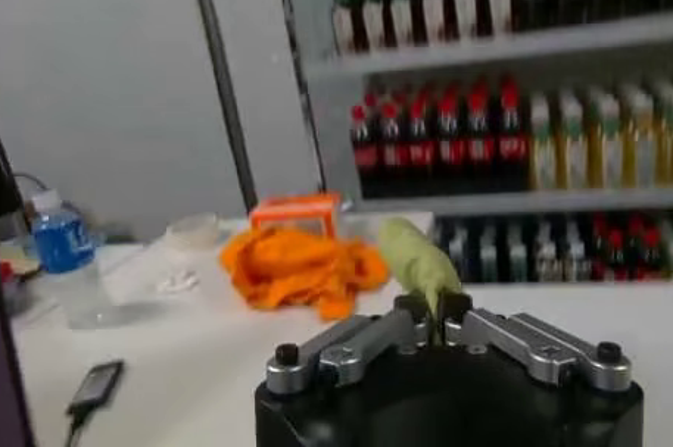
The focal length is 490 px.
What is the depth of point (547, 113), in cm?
108.4
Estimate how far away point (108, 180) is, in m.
2.076
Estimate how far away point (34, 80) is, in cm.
200.3
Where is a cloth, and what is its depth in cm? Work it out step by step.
Position in the image: (289, 265)
Edge pixels: (219, 259), (379, 285)
Size in pixels = √((379 - 219)² + (285 - 259)²) = 162 px
Actual size ≈ 25.0 cm
Distance from the camera = focal length × actual size / size in pixels = 490 × 25.0 / 162 = 75.6 cm
